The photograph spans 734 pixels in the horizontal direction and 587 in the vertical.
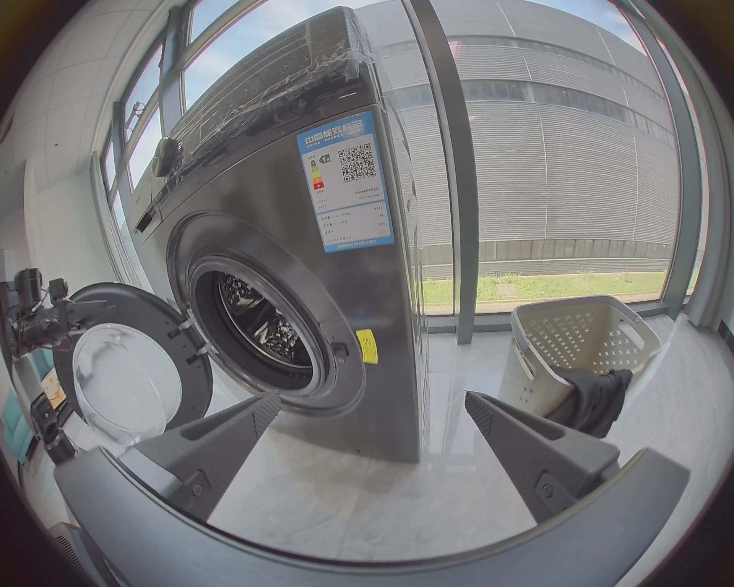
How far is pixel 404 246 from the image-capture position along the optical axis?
0.566 ft

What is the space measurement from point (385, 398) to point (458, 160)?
65.7 centimetres

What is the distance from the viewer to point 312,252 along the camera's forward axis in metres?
0.19

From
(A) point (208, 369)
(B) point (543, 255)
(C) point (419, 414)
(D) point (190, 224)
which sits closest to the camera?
(D) point (190, 224)

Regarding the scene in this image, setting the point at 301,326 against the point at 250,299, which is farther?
the point at 250,299

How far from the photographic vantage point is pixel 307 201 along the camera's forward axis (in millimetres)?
167

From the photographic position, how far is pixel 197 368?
374 mm

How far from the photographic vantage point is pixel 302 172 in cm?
15.4

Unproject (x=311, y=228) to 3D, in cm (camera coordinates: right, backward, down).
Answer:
(-5.2, -17.9, -6.1)

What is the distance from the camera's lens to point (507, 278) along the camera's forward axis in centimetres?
76.5

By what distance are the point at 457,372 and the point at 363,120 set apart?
0.81m

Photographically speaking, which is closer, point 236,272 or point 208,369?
point 236,272

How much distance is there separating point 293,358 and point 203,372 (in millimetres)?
238

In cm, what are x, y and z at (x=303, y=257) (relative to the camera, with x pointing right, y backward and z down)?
(-6.6, -19.9, -3.7)

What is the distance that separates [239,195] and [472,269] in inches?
27.63

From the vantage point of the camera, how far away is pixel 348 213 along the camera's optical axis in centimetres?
16.3

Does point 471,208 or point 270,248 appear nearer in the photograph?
point 270,248

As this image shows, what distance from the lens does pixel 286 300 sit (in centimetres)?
25.2

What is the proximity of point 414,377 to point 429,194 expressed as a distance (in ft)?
2.23

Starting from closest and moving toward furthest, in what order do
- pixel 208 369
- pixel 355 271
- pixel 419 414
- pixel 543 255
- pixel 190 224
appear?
pixel 355 271
pixel 190 224
pixel 419 414
pixel 208 369
pixel 543 255

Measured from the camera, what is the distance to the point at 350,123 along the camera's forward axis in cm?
12.5

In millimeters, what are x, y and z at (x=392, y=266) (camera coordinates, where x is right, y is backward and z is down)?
(23, -179, -24)

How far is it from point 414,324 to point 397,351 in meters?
0.04
